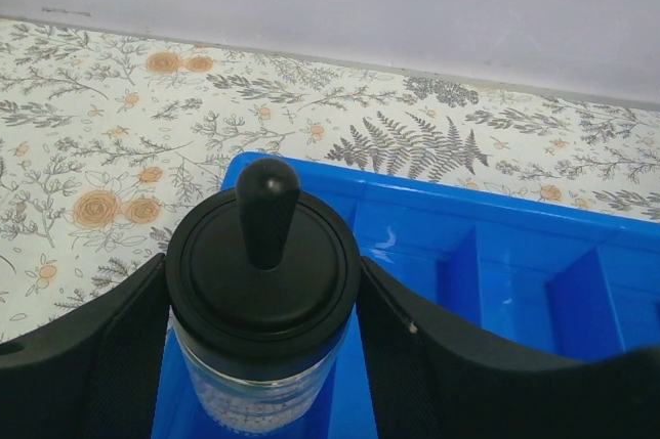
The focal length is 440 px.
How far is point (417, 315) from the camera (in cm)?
9.5
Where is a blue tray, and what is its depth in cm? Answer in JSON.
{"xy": [576, 280], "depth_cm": 31.1}
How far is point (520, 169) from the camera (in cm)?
42.0
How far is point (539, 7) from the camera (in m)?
0.441
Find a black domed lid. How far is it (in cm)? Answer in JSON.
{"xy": [262, 250], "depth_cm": 12.0}
